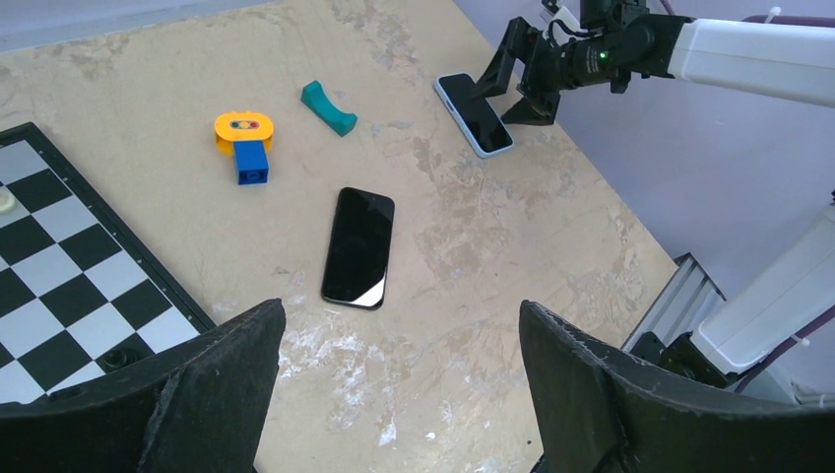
Before grasping the phone at [363, 219], should you move the gripper right?
No

Distance from the jaw tips to the checkered board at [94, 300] along the approach axis? Tell me briefly.
Around 12.4 cm forward.

How far is the phone at [363, 219] in front of your fingers, counting only the direction they point? Tell me briefly.
The phone at [363, 219]: 28.1 cm.

side-to-side offset of the checkered board from fingertips
Tell me briefly.
From here, 27.9 cm to the left.

